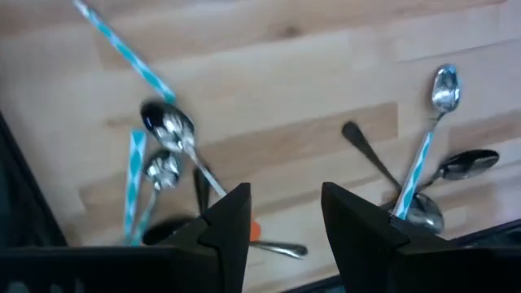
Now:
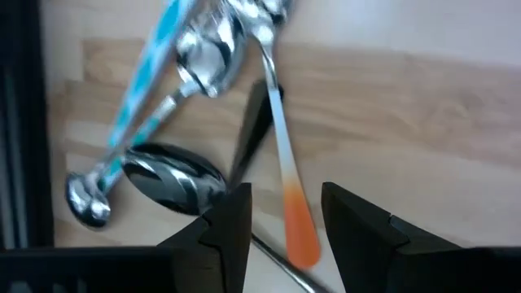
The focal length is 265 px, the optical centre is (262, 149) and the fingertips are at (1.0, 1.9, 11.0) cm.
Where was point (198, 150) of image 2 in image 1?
[177, 214]
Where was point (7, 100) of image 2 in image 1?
[40, 236]
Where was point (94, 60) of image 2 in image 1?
[90, 196]
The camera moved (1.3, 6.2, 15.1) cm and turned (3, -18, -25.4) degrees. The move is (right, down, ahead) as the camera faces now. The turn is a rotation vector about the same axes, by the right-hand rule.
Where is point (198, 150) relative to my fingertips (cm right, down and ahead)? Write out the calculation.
Match in image 1: (177, 214)
Lens distortion: small
Without the rotation = (177, 214) rotated by (-3, 18, 25.4) degrees = (239, 201)
Parallax in y = 201 - 150 = 51 px
Pixels from centre = 201 - 149 = 52 px
Depth = (focal length · move down - pixels from centre · move ahead) / parallax = (265 · 6.2 - 52 · 15.1) / 51 = (1643 - 785.2) / 51 = 857.8 / 51 = 16.8 cm
Right of the camera = (x - centre x) · depth / focal length = (198 - 262) · 16.8 / 265 = -4.1 cm
Down from the camera = (y - centre y) · depth / focal length = (150 - 149) · 16.8 / 265 = 0.1 cm
From the fingertips = (right, down, depth) - fingertips = (-4.1, 0.1, 16.8) - (1.0, 1.9, 11.0) = (-5.1, -1.8, 5.8) cm
Would closing now pinch that exact spot? no
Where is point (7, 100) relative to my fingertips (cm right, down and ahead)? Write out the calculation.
Match in image 1: (40, 236)
Lens distortion: small
Without the rotation = (40, 236) rotated by (-3, 18, 25.4) degrees = (138, 164)
Parallax in x = 138 - 7 = 131 px
Pixels from centre = 138 - 262 = -124 px
Depth = (focal length · move right - pixels from centre · move ahead) / parallax = (265 · 1.3 - (-124) · 15.1) / 131 = (344.5 - (-1872.4)) / 131 = 2216.9 / 131 = 16.9 cm
Right of the camera ≈ -16.5 cm
Down from the camera ≈ -3.2 cm
From the fingertips = (right, down, depth) - fingertips = (-16.5, -3.2, 16.9) - (1.0, 1.9, 11.0) = (-17.5, -5.1, 5.9) cm
Would closing now pinch that exact spot? no
